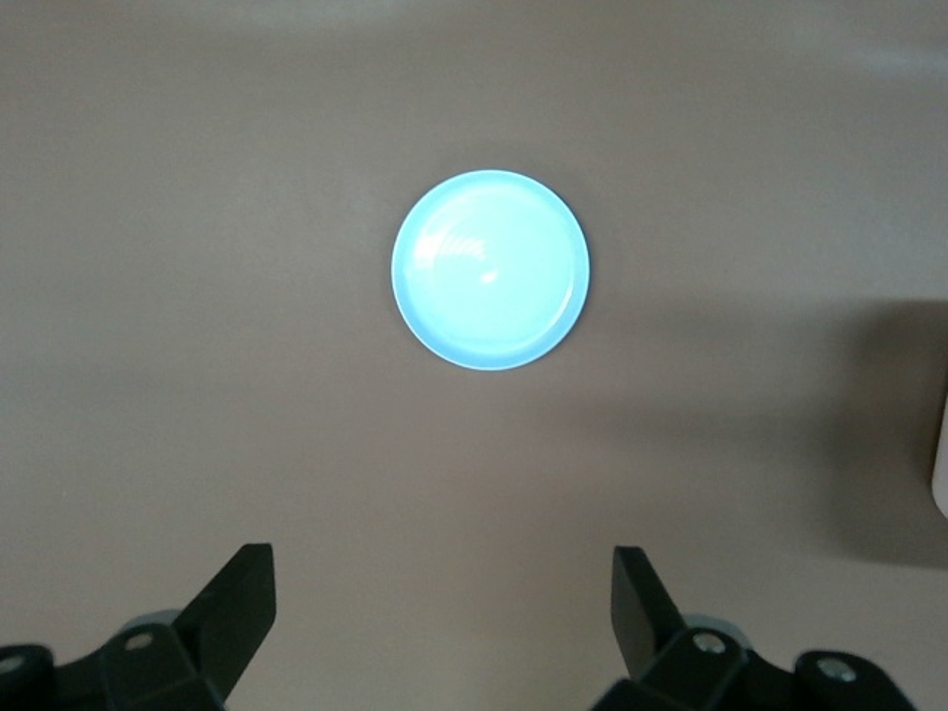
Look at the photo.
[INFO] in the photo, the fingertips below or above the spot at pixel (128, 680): above
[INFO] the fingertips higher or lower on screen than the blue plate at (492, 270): lower
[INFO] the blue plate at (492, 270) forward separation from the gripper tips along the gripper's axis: 0.396 metres
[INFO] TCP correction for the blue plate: right 0.023 metres, up 0.115 metres
